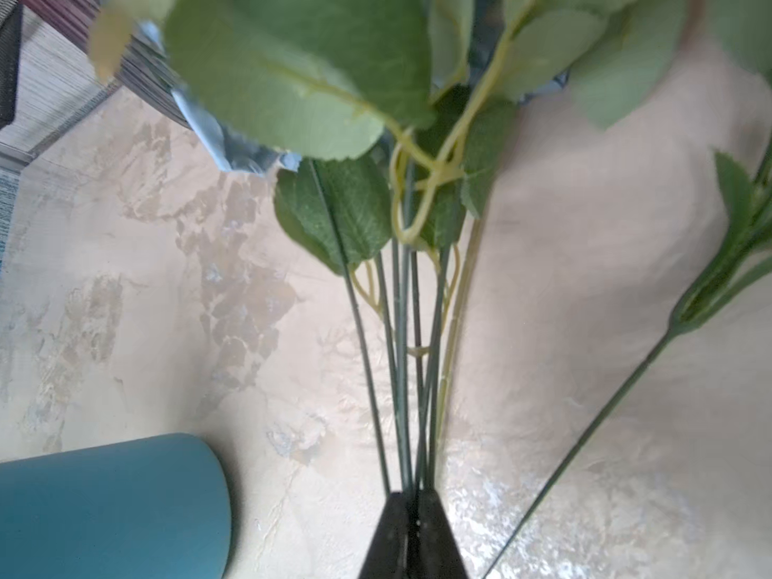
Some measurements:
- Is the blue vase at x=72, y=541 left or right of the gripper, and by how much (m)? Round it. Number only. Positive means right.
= -0.15
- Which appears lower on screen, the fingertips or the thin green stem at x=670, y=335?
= the fingertips
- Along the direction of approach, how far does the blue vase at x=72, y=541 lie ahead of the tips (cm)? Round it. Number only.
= 3
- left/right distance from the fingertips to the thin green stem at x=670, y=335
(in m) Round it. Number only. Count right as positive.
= 0.09
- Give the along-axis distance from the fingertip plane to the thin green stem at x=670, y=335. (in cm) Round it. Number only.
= 5
